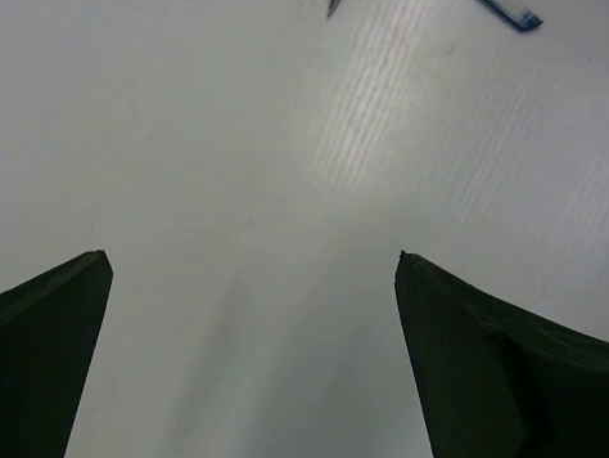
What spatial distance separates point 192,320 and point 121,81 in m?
0.181

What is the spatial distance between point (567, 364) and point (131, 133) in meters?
0.339

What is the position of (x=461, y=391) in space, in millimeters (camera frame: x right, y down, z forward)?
(30, 31, 101)

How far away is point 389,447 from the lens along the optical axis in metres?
0.349

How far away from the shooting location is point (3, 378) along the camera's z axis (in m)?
0.089

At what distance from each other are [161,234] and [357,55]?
18.5cm

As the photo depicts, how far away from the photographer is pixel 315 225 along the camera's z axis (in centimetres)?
34.6

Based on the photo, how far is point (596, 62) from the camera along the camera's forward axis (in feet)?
1.059

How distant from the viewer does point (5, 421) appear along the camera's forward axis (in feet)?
0.297

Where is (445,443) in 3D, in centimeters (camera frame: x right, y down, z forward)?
(3.0, 4.6, 11.2)

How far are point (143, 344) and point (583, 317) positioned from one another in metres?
0.296

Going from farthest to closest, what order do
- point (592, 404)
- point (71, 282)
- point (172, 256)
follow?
1. point (172, 256)
2. point (71, 282)
3. point (592, 404)

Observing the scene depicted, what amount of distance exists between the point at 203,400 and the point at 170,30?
10.46 inches

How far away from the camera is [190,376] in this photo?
36.0 centimetres

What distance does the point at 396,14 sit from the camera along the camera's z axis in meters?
0.333

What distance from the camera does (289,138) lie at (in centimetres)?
34.4

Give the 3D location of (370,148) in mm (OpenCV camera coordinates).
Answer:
(44, -54, 339)

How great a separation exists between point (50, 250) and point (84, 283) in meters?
0.273

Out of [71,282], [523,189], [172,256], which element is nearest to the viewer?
[71,282]

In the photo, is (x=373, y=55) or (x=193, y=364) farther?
(x=193, y=364)

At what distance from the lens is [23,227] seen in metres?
0.367

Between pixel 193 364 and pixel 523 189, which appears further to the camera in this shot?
pixel 193 364

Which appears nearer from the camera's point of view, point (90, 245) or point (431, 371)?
point (431, 371)
